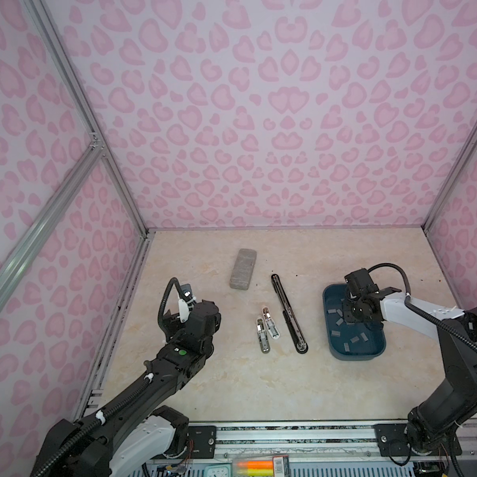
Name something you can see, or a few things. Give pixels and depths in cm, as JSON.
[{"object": "aluminium base rail", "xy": [202, 440], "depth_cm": 74.9}, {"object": "grey stone block", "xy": [242, 274], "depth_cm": 105.1}]
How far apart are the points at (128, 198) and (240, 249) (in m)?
0.466
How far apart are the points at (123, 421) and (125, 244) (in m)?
0.821
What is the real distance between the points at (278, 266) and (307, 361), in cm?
36.0
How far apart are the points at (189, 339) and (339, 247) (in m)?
0.730
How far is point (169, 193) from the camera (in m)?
1.138
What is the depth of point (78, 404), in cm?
85.5
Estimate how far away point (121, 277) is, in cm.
112.1
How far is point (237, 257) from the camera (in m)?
1.108
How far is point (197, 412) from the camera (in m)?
0.802
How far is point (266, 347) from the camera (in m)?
0.904
